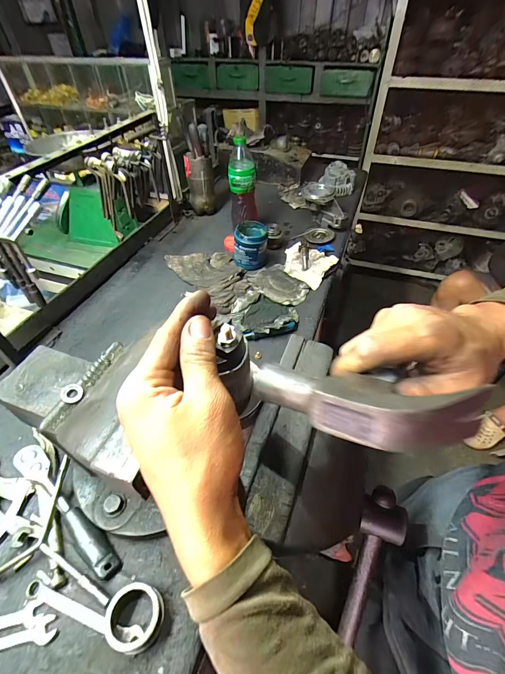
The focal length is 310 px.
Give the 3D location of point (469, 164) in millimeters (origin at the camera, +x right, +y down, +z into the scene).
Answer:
(1129, -897, 1628)

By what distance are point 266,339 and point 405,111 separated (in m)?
1.830

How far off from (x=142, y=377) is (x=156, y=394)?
0.015m

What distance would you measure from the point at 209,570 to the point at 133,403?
99 millimetres

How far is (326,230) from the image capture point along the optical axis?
1016 mm

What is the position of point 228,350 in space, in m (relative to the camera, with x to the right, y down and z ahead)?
(-0.018, 0.010, 0.229)

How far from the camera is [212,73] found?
196.9 cm

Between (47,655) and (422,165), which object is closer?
(47,655)

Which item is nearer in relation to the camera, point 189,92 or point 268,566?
point 268,566

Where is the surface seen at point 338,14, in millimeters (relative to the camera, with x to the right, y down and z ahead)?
(482, -1804, 1751)

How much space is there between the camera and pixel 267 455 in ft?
0.848

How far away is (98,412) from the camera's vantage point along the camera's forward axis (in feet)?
1.013

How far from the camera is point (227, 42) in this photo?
73.89 inches

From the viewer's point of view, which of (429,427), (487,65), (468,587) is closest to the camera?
(429,427)

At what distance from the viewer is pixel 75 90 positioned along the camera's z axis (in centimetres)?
114.0

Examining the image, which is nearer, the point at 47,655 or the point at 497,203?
the point at 47,655

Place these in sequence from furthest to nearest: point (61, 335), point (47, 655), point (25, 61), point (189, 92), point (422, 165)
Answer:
1. point (189, 92)
2. point (422, 165)
3. point (25, 61)
4. point (61, 335)
5. point (47, 655)

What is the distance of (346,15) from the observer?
1.763 m

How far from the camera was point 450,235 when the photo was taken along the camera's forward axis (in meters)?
1.973

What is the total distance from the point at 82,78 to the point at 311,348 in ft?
5.376

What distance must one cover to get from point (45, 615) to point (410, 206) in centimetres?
222.3

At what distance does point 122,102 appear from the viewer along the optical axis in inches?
41.68

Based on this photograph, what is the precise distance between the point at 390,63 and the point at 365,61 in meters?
0.397
